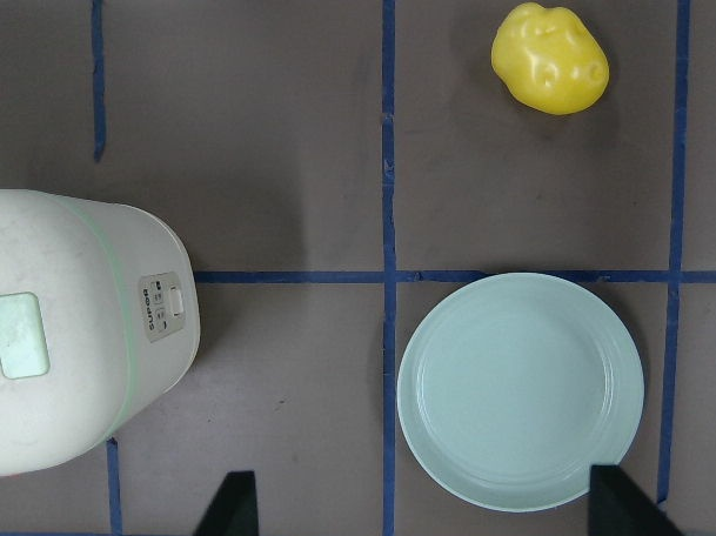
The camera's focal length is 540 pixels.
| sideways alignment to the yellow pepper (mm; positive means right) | 114 |
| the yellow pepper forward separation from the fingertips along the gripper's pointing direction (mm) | 262 |
